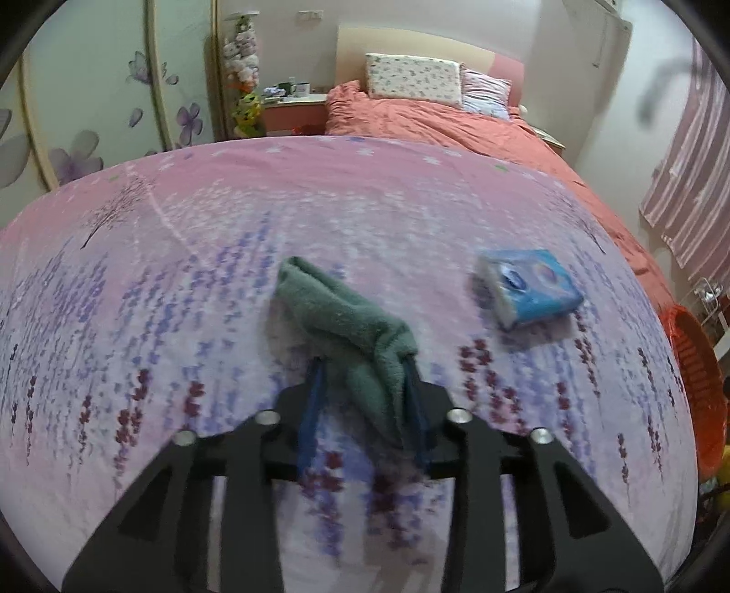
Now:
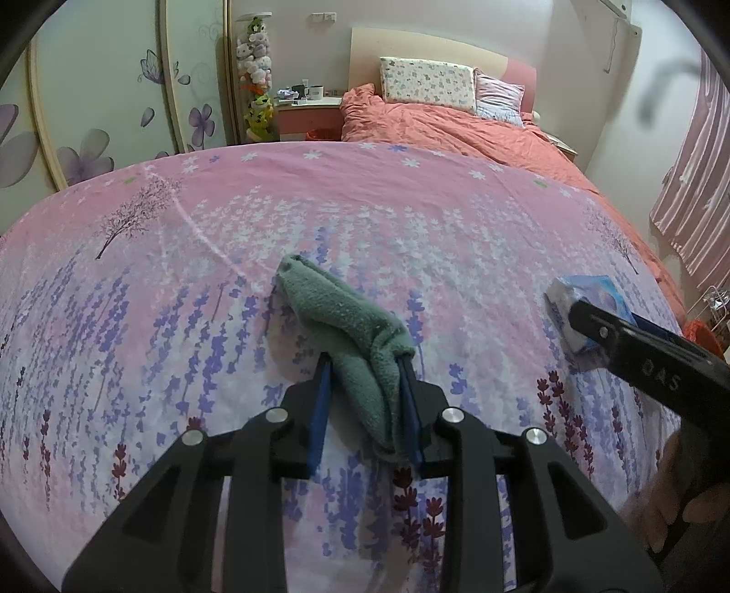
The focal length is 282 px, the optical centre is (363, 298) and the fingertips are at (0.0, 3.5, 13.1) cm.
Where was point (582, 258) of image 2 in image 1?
[535, 236]
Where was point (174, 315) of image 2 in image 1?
[139, 289]
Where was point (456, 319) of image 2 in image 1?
[374, 286]
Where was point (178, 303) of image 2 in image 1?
[143, 279]
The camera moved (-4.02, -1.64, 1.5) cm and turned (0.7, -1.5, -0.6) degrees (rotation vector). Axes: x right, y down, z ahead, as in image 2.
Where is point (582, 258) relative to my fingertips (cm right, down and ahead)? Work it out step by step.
In image 1: (535, 236)
Lens distortion: too large to triangulate
Depth by eye ≈ 20.5 cm
Right of the camera ≈ 20.8 cm
Down from the camera ≈ -3.7 cm
Offset = (right, down, depth) − fingertips = (20.8, -3.7, 20.5) − (0.0, 3.5, 13.1) = (20.8, -7.2, 7.4) cm
Between the fingers? no
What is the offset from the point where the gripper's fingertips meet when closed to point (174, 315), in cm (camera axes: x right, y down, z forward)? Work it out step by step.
In image 1: (139, 289)
Lens distortion: too large to triangulate
Depth by eye ≈ 13.8 cm
Right of the camera ≈ -11.1 cm
Down from the camera ≈ 1.0 cm
Offset = (right, down, depth) − fingertips = (-11.1, 1.0, 13.8) − (0.0, 3.5, 13.1) = (-11.1, -2.5, 0.7) cm
Between the fingers? no
